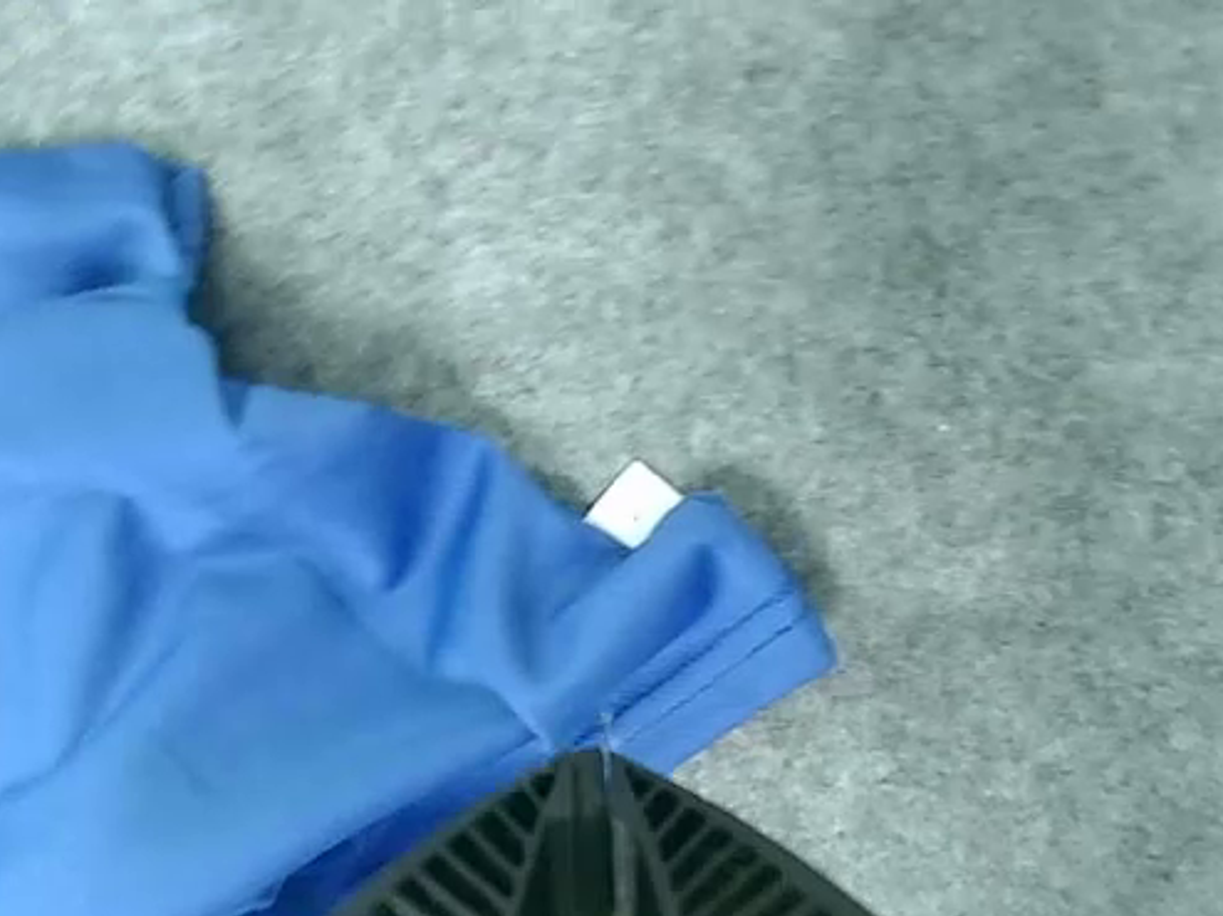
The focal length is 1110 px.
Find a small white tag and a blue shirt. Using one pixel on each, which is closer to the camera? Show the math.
Small white tag: pixel (630, 503), depth ~ 23.1 cm
Blue shirt: pixel (206, 696), depth ~ 20.7 cm
Depths: 20.7 < 23.1
Closer: blue shirt
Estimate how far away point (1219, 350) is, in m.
0.224
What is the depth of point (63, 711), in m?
0.208
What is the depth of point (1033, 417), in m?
0.228
